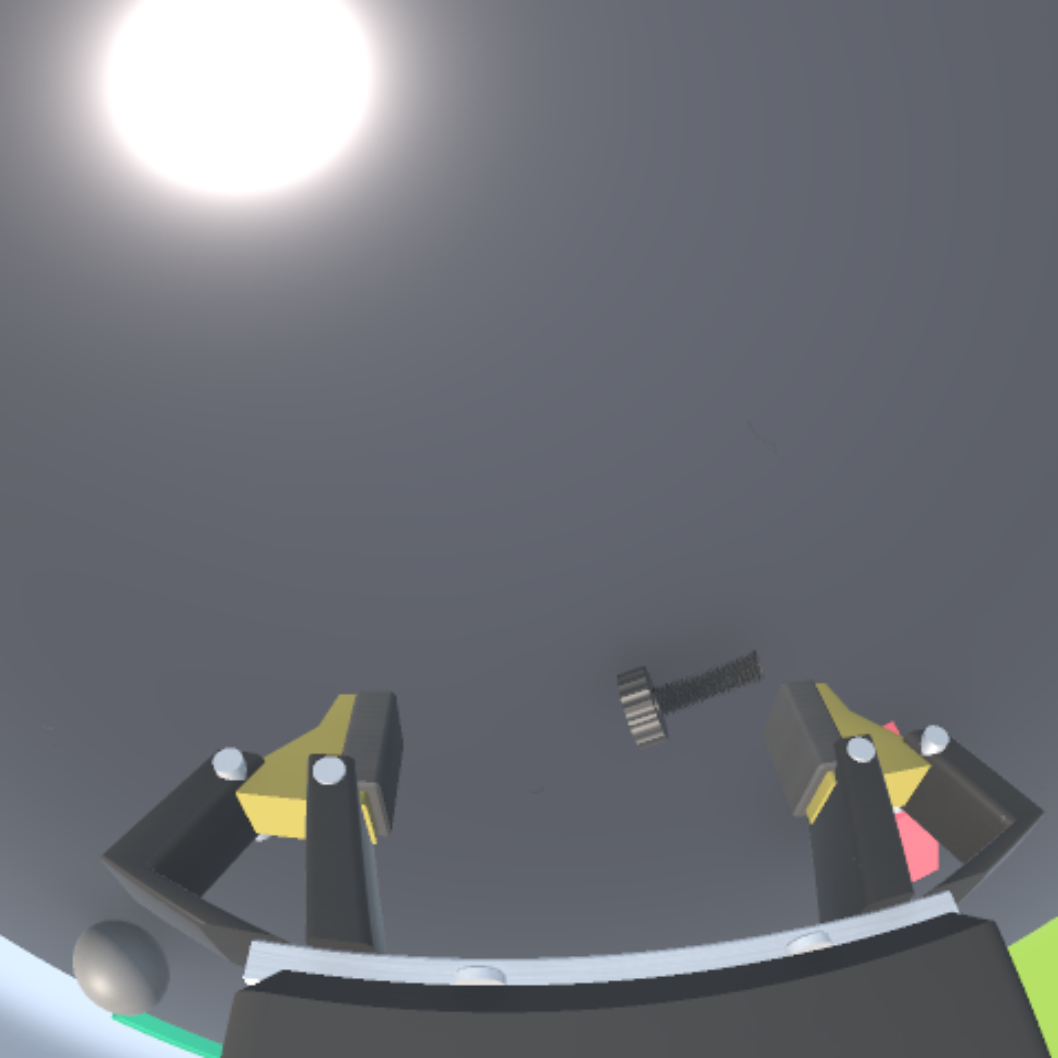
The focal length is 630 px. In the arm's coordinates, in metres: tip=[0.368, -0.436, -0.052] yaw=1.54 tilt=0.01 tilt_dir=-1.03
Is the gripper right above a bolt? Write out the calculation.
Bolt: pixel (660, 702)
Going straight down, the gripper lands at: (572, 570)
Offset right in the image ≈ 0.022 m
Offset up in the image ≈ -0.029 m
Image right, in the arm's axes = (cos(yaw), sin(yaw)) = (cos(1.54), sin(1.54)) = (0.031, 1.000)
Image up, in the arm's axes = (-sin(yaw), cos(yaw)) = (-1.000, 0.031)
Move = offset right × image right + offset up × image up = 0.022 × (0.031, 1.000) + (-0.029) × (-1.000, 0.031) = (0.030, 0.021) m
Goal = tip + move = (0.368, -0.436) + (0.030, 0.021) = (0.398, -0.415) m
Length of the move = √(0.030² + 0.021²) = 0.037 m
Lined up (within 0.02 m)? 0.037 ≥ 0.02, so no
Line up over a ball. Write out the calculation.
Ball: pixel (122, 968)
Going straight down, the gripper lands at: (572, 570)
Offset right in the image ≈ -0.209 m
Offset up in the image ≈ -0.233 m
Image right, in the arm's axes = (cos(yaw), sin(yaw)) = (cos(1.54), sin(1.54)) = (0.031, 1.000)
Image up, in the arm's axes = (-sin(yaw), cos(yaw)) = (-1.000, 0.031)
Move = offset right × image right + offset up × image up = -0.209 × (0.031, 1.000) + (-0.233) × (-1.000, 0.031) = (0.227, -0.216) m
Goal = tip + move = (0.368, -0.436) + (0.227, -0.216) = (0.595, -0.652) m
Length of the move = √(0.227² + (-0.216)²) = 0.313 m
Already lined up (within 0.02 m)? 0.313 ≥ 0.02, so no
